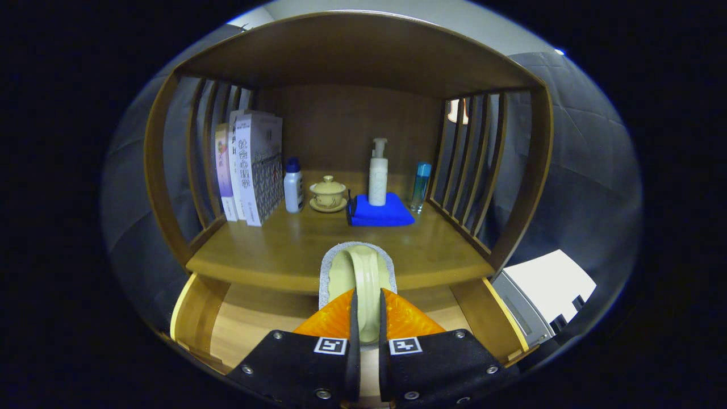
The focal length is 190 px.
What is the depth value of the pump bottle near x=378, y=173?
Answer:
0.413 m
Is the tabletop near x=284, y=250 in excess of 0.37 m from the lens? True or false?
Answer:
false
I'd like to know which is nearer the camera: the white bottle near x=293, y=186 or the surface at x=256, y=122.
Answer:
the surface at x=256, y=122
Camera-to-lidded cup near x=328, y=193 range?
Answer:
0.381 m
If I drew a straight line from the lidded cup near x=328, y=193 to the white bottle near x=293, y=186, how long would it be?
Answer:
0.077 m
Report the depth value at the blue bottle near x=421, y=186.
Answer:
0.433 m
